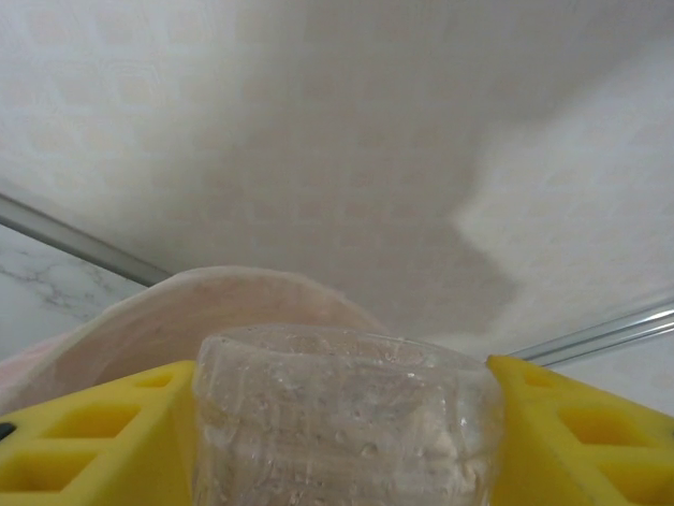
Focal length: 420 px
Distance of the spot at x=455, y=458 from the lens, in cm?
~7.5 cm.
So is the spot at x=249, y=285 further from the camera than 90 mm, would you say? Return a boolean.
True
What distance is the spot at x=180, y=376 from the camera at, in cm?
~8.2 cm.
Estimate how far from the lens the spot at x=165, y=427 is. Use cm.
~6.9 cm.
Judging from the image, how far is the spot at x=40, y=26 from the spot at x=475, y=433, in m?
~0.363 m.
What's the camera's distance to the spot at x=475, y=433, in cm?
~7.7 cm.
